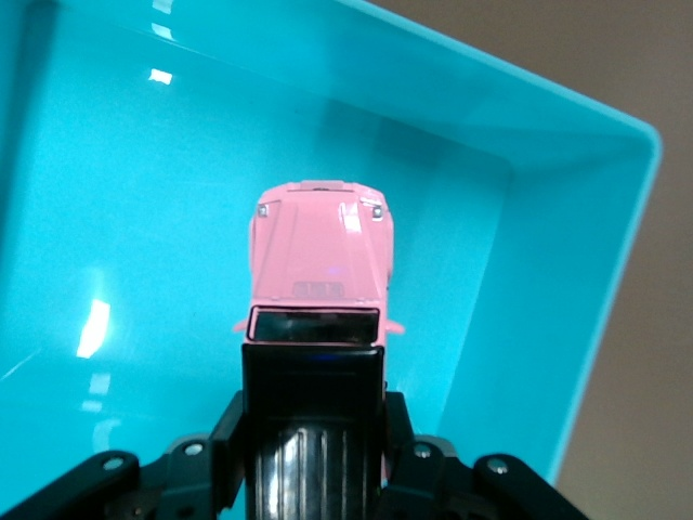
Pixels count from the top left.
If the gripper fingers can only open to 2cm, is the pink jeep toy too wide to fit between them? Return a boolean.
True
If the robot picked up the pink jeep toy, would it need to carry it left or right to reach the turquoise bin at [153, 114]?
Left
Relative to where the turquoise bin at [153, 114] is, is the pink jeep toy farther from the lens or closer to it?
Closer
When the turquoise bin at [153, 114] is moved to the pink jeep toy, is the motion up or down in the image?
Down
